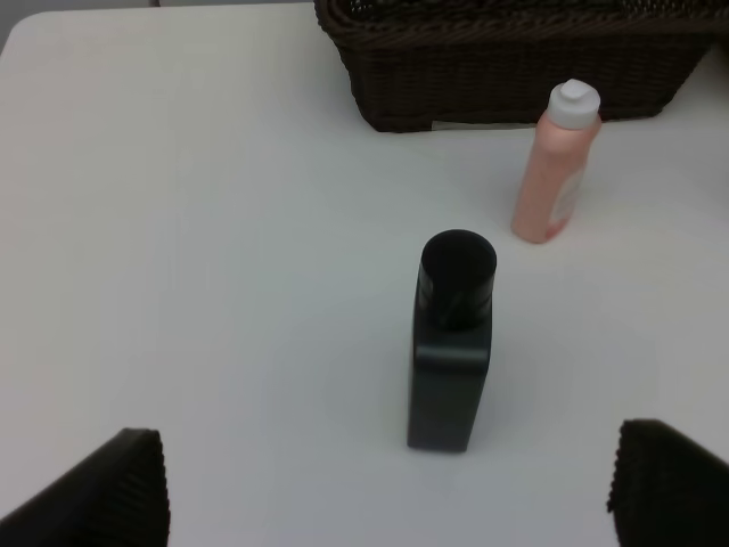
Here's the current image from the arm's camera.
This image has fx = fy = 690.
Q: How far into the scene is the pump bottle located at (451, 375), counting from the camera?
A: In camera coordinates, the pump bottle located at (451, 375) has a depth of 29.8 centimetres.
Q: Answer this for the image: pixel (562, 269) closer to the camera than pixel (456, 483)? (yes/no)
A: no
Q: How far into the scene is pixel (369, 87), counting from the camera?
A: Pixel (369, 87) is at a depth of 49.1 centimetres.
